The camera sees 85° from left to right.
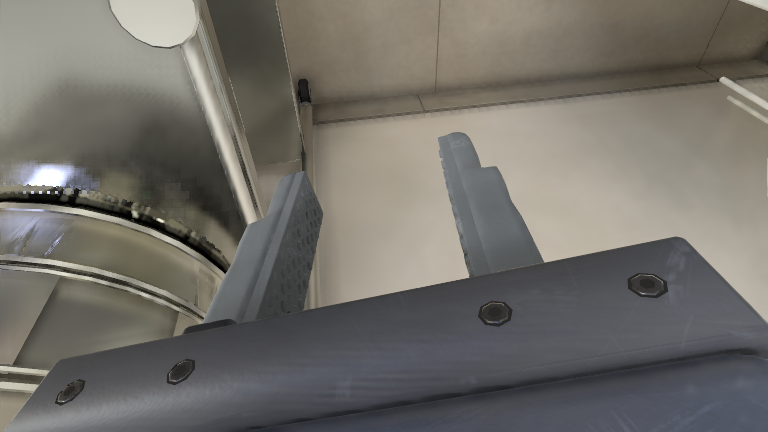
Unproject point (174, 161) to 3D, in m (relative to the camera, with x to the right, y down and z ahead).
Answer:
(-0.146, -0.038, 0.294)

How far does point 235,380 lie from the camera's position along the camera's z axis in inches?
2.50

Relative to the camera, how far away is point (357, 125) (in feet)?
3.385

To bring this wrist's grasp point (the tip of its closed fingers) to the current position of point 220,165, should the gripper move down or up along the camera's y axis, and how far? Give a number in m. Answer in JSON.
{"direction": "up", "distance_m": 0.022}

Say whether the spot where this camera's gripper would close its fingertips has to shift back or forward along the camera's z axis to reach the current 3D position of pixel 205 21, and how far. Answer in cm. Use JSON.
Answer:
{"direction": "forward", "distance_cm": 8.6}

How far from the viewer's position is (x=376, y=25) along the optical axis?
3.254 feet

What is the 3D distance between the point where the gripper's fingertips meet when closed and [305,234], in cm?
3.6

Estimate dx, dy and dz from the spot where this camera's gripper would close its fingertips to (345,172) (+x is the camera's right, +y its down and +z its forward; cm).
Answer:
(-7.9, -7.7, 73.5)

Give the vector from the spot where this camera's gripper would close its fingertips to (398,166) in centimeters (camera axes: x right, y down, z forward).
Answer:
(3.3, -9.1, 74.4)

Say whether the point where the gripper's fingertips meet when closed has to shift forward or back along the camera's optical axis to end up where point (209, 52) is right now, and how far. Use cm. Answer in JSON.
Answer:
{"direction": "forward", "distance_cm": 9.5}

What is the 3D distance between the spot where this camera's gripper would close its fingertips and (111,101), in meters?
0.204

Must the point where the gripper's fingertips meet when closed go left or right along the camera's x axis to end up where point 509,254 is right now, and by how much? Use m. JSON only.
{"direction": "right", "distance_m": 0.029}

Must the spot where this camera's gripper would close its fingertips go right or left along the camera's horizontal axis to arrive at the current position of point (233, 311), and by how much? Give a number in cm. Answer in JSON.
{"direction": "left", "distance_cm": 3.2}

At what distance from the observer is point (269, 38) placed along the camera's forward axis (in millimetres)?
691

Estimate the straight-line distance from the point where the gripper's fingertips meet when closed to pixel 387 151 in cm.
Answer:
79.9

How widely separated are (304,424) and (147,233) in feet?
1.035

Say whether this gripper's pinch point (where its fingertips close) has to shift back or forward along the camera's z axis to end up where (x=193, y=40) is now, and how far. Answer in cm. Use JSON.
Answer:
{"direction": "forward", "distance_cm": 4.8}

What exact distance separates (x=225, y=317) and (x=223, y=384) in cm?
3.4

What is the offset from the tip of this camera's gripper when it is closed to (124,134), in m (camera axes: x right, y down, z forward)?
(-0.167, -0.039, 0.121)

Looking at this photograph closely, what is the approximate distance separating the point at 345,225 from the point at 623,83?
876mm
